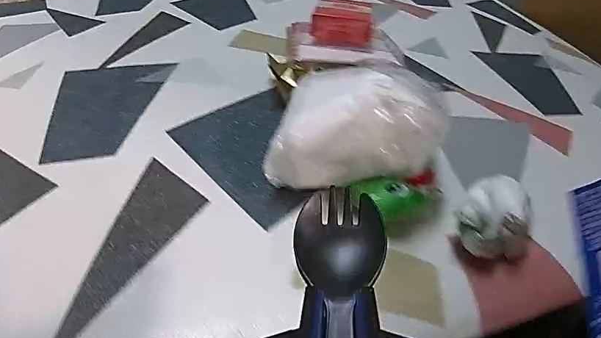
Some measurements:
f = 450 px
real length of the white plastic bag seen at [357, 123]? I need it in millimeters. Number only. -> 104
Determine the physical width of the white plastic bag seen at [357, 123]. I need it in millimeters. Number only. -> 69
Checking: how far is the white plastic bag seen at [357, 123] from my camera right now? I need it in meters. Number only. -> 0.252
